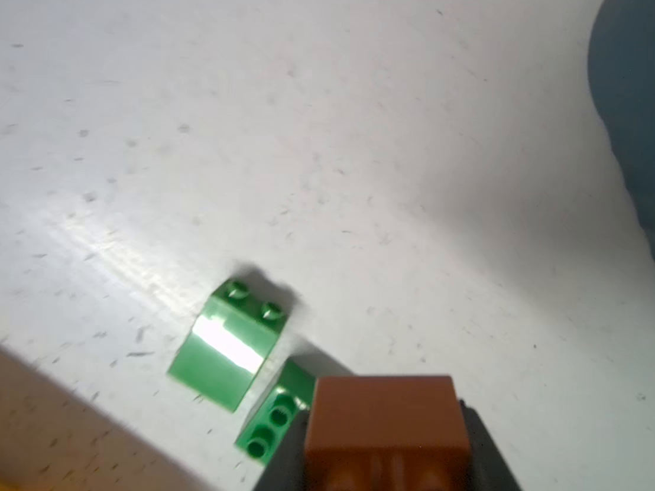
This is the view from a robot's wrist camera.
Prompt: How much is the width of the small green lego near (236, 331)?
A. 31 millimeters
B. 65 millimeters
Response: A.

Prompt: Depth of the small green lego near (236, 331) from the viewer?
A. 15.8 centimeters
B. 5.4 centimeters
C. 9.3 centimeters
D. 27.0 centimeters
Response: A.

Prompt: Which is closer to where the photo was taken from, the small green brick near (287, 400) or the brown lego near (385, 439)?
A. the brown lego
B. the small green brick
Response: A.

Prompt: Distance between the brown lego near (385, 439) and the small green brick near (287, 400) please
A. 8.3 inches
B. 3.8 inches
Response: B.

